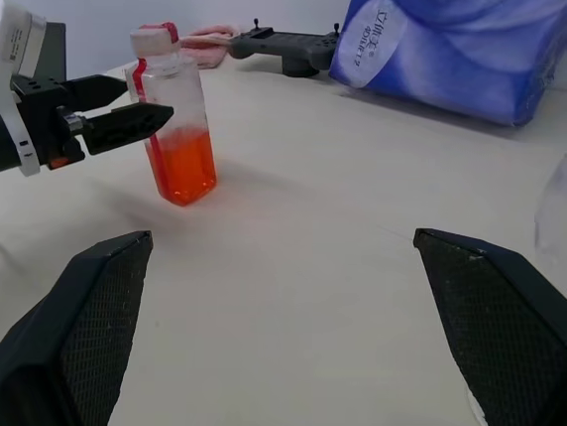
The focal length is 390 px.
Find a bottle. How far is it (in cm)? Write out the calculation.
Position in the image: (175, 117)
Edges: (154, 25), (190, 204)
Apparent span = sqrt((190 - 154)**2 + (204 - 25)**2) = 183 px
True span ~ 16.2 cm
Depth = focal length * true span / apparent span = 390 * 16.2 / 183 = 34.5 cm
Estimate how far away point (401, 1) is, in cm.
47.3
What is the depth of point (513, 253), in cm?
7.6
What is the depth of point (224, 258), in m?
0.319
